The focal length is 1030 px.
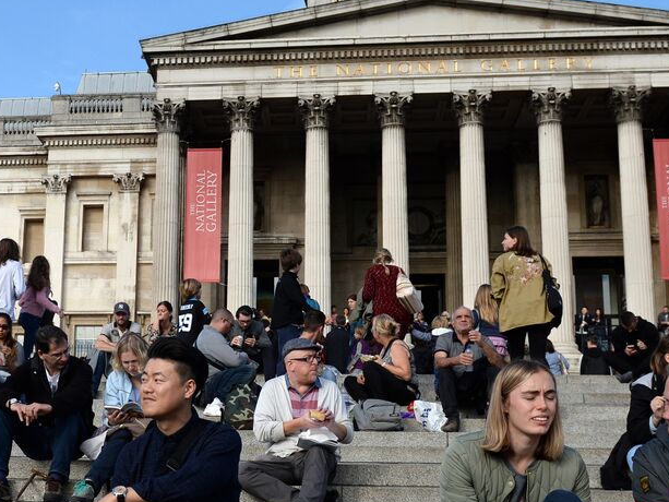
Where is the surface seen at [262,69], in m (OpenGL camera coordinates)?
(-2.02, 4.98, -28.73)

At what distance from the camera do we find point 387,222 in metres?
27.9

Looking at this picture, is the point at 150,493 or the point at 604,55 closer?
the point at 150,493

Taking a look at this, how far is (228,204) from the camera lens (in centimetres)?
2991

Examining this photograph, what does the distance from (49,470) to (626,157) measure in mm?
23627

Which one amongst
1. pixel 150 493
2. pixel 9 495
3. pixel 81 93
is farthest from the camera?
pixel 81 93

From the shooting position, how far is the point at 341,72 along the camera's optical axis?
94.4 ft

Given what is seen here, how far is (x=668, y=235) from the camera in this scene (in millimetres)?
27358

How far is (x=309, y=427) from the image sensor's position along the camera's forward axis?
721 centimetres

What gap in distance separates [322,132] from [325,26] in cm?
308

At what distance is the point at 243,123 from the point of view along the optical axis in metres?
28.5

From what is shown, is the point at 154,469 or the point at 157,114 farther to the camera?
the point at 157,114

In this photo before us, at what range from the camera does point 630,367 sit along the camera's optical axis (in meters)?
16.0

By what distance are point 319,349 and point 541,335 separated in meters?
5.19

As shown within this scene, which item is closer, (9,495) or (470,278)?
(9,495)

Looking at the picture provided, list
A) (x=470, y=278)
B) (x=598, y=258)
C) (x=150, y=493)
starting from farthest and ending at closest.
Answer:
1. (x=598, y=258)
2. (x=470, y=278)
3. (x=150, y=493)

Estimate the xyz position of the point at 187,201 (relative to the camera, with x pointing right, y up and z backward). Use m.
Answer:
(-3.98, 1.35, -27.78)

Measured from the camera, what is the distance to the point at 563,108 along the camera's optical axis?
97.3ft

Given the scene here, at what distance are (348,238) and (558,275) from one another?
7.74 meters

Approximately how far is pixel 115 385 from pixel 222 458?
472cm

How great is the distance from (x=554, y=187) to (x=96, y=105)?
49.0 ft

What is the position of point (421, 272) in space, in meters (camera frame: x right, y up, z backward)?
(2.58, -0.67, -32.29)

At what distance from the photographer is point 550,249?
27.3m
